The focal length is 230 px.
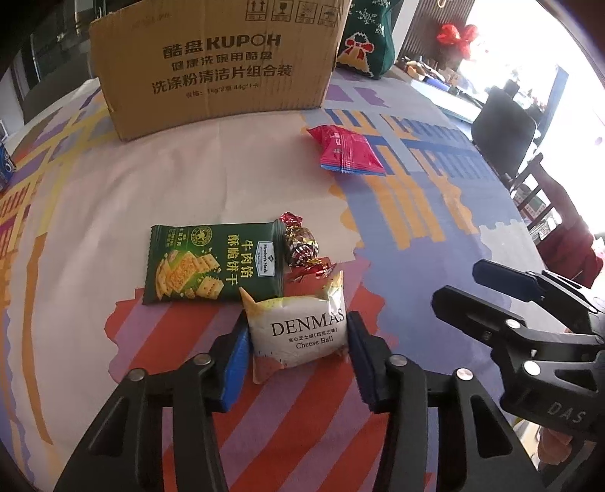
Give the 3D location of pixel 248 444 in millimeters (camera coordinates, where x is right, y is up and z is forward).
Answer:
(-27, -100, 93)

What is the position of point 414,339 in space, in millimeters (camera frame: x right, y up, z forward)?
(75, -54, 132)

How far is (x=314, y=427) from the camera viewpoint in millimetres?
102

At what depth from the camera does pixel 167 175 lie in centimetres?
16.2

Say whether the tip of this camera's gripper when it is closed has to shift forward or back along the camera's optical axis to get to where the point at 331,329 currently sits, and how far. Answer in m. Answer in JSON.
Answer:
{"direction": "back", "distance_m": 0.028}

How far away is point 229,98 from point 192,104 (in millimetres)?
37

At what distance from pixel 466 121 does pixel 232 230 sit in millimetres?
3381

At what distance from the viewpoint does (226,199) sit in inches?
6.21

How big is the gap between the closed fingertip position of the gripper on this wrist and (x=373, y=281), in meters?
0.054

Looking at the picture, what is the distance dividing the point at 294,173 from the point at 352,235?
6.9cm

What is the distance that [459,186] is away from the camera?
215 mm

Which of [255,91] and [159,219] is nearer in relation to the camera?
[159,219]

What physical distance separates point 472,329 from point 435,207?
142 millimetres

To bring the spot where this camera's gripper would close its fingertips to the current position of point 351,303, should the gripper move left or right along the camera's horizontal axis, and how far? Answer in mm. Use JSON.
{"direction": "right", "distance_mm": 32}

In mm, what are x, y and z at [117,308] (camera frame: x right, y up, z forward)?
(-117, -33, 112)

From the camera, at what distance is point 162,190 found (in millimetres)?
154

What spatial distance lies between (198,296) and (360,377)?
0.302 feet

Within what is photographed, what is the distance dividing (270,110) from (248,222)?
150mm

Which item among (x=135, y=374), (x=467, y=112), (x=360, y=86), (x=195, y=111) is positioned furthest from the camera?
(x=467, y=112)

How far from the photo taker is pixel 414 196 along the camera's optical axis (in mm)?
190

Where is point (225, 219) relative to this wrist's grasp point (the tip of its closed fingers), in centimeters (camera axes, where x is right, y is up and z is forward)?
(-5.0, 6.0, 2.0)

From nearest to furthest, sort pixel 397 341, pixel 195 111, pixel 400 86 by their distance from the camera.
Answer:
1. pixel 397 341
2. pixel 195 111
3. pixel 400 86

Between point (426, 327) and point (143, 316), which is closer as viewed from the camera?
point (143, 316)

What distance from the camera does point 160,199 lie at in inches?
5.92

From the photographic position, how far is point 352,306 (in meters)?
0.137

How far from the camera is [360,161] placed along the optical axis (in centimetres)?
16.7

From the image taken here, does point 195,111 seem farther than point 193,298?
Yes
